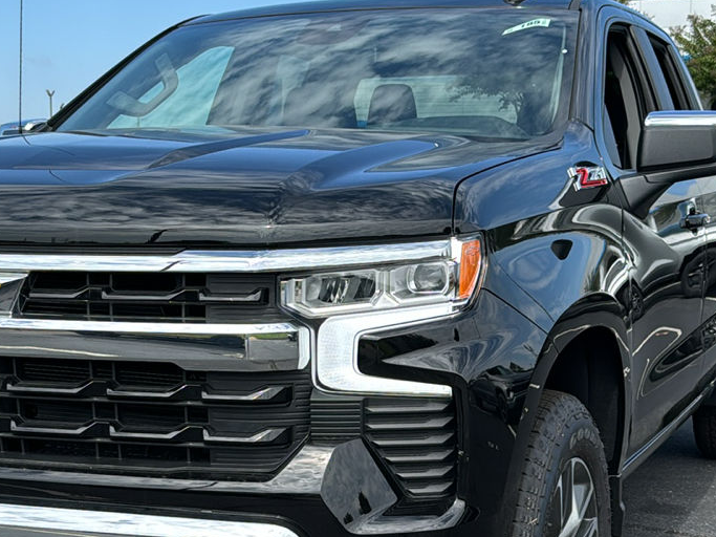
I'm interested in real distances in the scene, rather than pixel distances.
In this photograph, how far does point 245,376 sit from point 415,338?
0.31 m

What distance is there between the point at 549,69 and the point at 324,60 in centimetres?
69

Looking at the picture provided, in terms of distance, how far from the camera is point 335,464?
2232 millimetres

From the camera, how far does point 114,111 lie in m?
3.96

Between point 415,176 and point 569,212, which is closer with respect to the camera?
point 415,176

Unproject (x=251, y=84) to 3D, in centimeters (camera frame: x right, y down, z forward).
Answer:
(-32, -55, 389)

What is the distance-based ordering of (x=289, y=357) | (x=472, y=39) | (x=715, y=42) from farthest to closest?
(x=715, y=42) → (x=472, y=39) → (x=289, y=357)

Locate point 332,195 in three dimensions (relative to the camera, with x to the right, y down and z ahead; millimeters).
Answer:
(-47, -134, 2378)

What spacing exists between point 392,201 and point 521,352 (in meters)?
0.40

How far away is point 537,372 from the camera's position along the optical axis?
2538 mm

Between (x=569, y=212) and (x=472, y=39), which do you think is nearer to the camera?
(x=569, y=212)

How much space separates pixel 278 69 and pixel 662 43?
1.76 m

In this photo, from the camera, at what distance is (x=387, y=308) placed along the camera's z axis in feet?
7.54

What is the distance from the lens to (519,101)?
3566 mm

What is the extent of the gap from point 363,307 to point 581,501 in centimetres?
94

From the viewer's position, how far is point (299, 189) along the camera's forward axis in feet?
7.88

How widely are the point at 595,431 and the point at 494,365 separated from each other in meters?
0.63

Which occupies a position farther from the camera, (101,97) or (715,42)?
(715,42)

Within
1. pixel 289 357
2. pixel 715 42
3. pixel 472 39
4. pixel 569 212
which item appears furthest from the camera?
pixel 715 42

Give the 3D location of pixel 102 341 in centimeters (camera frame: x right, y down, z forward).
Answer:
(-46, 13, 231)

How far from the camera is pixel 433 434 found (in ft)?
7.53

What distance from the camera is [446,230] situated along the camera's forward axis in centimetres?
236

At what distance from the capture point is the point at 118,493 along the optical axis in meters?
2.28
